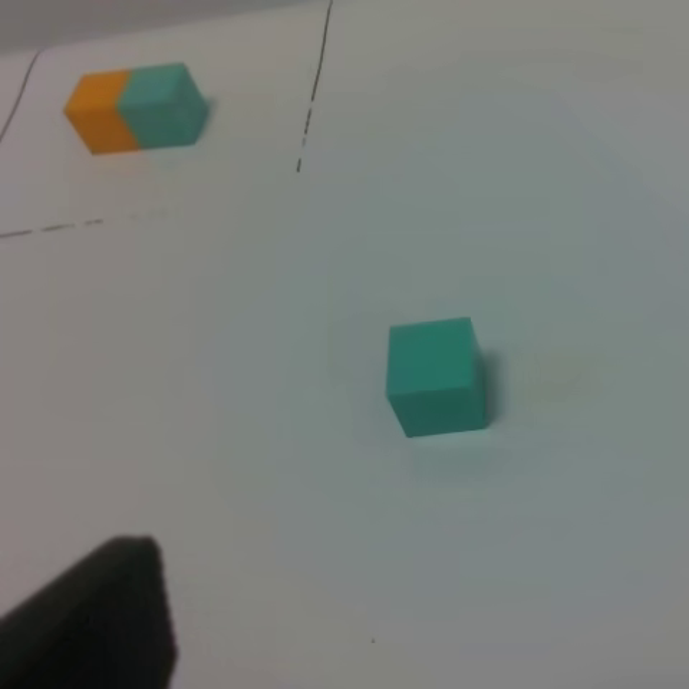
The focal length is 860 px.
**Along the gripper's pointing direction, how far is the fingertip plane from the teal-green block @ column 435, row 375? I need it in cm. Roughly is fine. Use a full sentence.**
For the fingertips to be even with the teal-green block @ column 435, row 375, the arm must advance 27 centimeters.

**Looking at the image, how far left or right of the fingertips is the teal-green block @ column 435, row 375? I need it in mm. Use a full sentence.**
Measured sideways from the fingers, the position of the teal-green block @ column 435, row 375 is 13 millimeters left.

